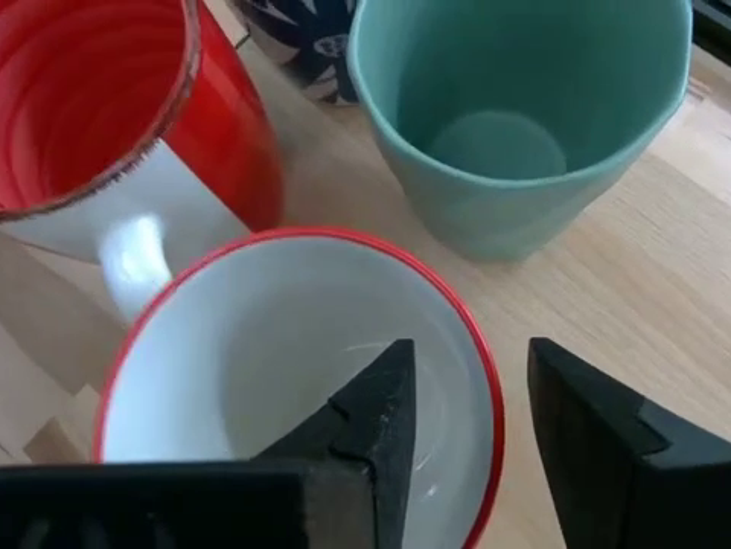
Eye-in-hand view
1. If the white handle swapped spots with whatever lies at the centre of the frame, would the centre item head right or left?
left
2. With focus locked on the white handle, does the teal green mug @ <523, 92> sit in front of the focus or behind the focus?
behind the focus
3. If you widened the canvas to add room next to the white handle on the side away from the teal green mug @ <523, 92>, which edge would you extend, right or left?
left
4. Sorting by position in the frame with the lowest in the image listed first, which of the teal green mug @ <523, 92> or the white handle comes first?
the white handle
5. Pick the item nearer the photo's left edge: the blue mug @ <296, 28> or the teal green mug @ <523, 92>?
the blue mug
